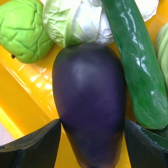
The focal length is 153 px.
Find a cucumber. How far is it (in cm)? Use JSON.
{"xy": [137, 59], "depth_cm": 11.8}
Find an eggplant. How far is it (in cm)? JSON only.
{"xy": [89, 94], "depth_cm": 12.1}
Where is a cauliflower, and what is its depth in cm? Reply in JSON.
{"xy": [83, 21], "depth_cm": 12.8}
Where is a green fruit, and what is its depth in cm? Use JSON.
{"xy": [19, 31], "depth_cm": 14.9}
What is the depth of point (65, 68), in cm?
12.7
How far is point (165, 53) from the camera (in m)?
0.126
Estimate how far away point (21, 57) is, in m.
0.165
